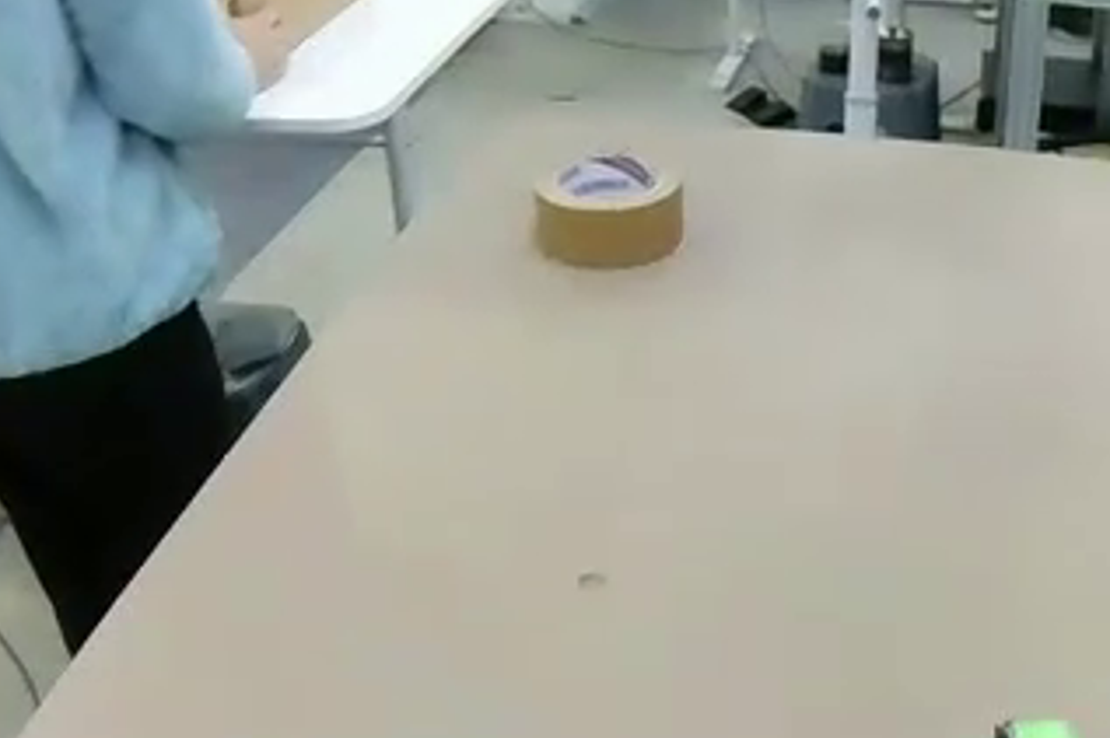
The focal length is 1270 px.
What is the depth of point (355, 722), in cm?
57.2
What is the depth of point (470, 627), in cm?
61.9
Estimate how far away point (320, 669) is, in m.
0.600
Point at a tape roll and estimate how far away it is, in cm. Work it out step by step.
Location: (611, 215)
Edges: (537, 211), (684, 211)
Size in pixels = 684 - 537 = 147 px
True size: about 10.8 cm
Distance from the camera = focal length * true size / size in pixels = 1270 * 10.8 / 147 = 93.3 cm
